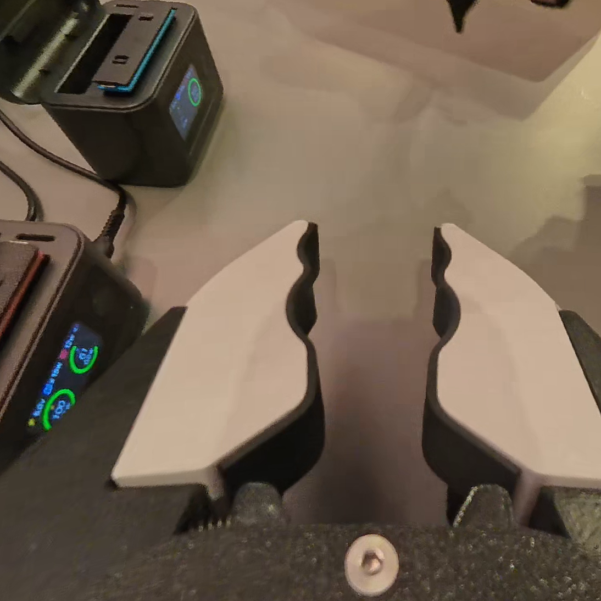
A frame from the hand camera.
Straight-line distance, the surface at (455, 251) to the surface at (357, 101) in centimetres? Digits only.
Answer:
16.6
How much is the distance from the surface at (74, 346) to the surface at (451, 495) in centimetres? Digits only.
Answer:
13.0
How distant is the surface at (144, 181) from the surface at (574, 495) in centimetres? Digits only.
Answer:
21.5
If you measured from the camera, would the surface at (144, 181) or the surface at (583, 591) be closer?
Answer:
surface at (583, 591)
Depth ordering question: the surface at (357, 101) in front of the surface at (574, 495) relative to the camera? Return a boolean.
Answer:
false
Tell me the distance from the camera to the surface at (74, 346). (in centimetres) Digits only.
Answer:
15.7
Depth check: which is nearer the camera, the surface at (455, 251) or the surface at (451, 495)?
Answer:
surface at (455, 251)
